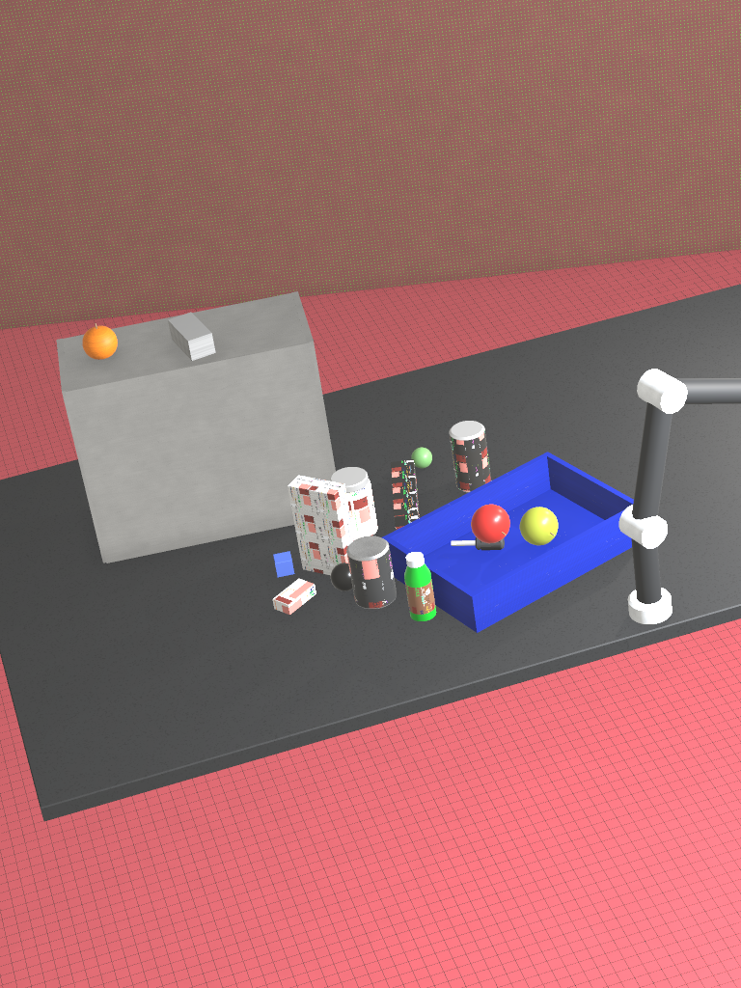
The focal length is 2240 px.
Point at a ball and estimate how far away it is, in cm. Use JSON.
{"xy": [422, 457], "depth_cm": 423.8}
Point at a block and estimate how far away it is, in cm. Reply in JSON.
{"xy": [191, 336], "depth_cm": 396.4}
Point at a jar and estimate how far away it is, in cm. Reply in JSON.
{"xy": [358, 500], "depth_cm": 402.8}
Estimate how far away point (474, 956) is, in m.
4.313
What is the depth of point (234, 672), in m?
3.794
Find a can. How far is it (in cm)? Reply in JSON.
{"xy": [470, 455], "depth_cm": 411.9}
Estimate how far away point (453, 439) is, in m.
4.114
